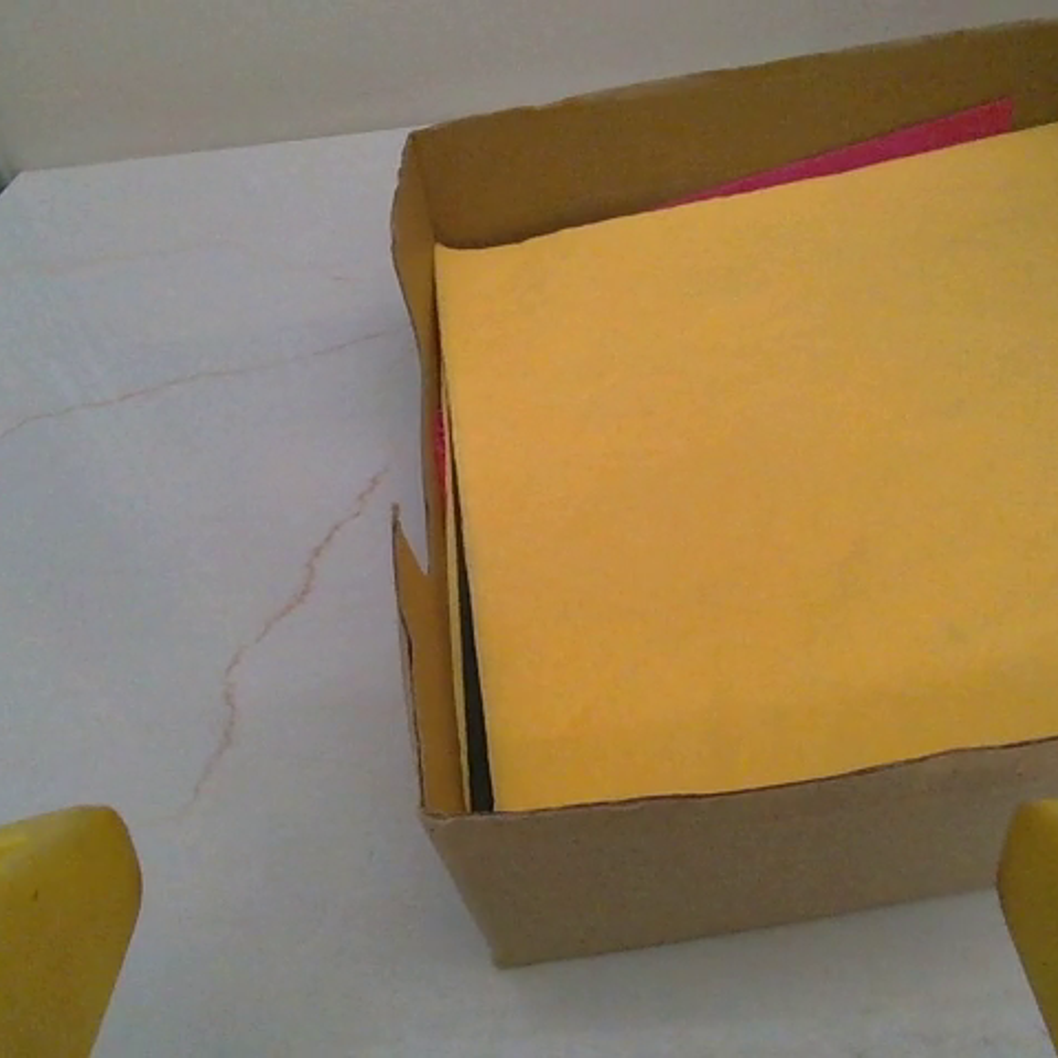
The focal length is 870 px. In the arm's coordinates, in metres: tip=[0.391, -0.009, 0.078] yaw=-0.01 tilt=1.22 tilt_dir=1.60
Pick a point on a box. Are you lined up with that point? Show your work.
Box: pixel (560, 882)
Spot straight below the gripper: (601, 1019)
Error right in the picture ≈ -0.003 m
Error up in the picture ≈ 0.007 m
Picture right, in the arm's axes = (cos(yaw), sin(yaw)) = (cos(-0.01), sin(-0.01)) = (1.000, -0.010)
Picture up, in the arm's axes = (-sin(yaw), cos(yaw)) = (0.010, 1.000)
Move = error right * picture right + error up * picture up = -0.003 * (1.000, -0.010) + 0.007 * (0.010, 1.000) = (-0.003, 0.007) m
New position = tip + move = (0.391, -0.009) + (-0.003, 0.007) = (0.388, -0.002) m
Length of the move = sqrt((-0.003)^2 + 0.007^2) = 0.008 m
Lined up (within 0.02 m)? 0.008 < 0.02, so yes
